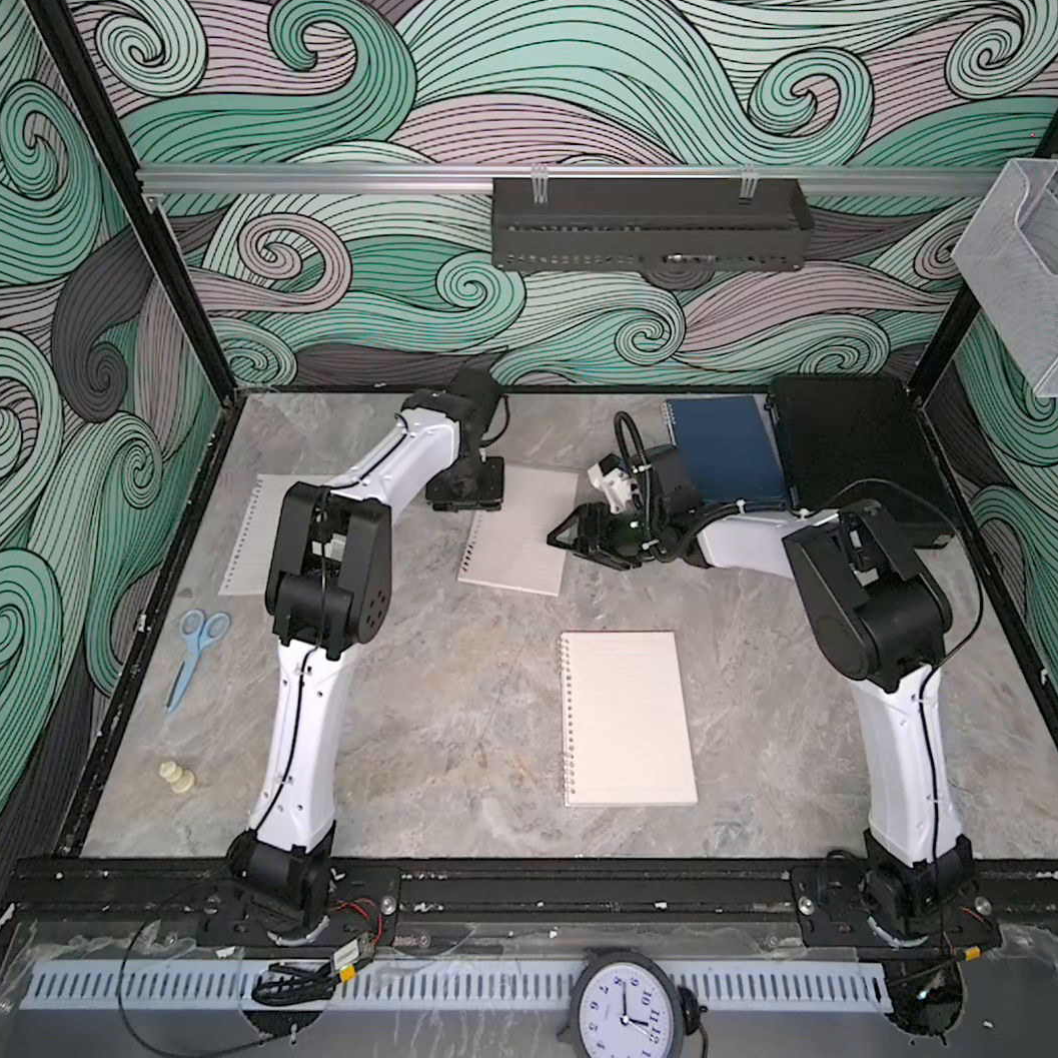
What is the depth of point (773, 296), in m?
1.141
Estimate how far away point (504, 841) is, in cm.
79.5
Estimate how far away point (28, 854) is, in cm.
79.5
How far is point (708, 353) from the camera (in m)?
1.229
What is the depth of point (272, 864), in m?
0.646
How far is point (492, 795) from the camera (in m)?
0.824
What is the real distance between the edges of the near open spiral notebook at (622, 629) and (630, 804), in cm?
20.6
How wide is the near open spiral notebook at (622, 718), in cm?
15.0
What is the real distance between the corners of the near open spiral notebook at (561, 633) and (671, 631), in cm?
14.3
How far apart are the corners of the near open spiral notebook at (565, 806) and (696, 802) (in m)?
0.148
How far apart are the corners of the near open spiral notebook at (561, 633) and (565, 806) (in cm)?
20.2
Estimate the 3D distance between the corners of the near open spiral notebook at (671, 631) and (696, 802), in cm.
20.2
